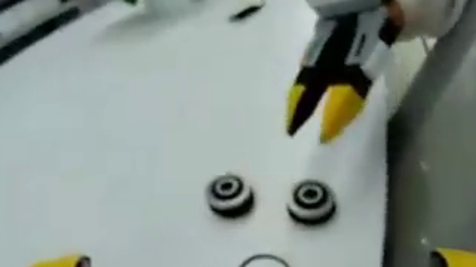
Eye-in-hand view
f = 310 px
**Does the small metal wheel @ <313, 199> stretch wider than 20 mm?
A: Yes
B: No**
A

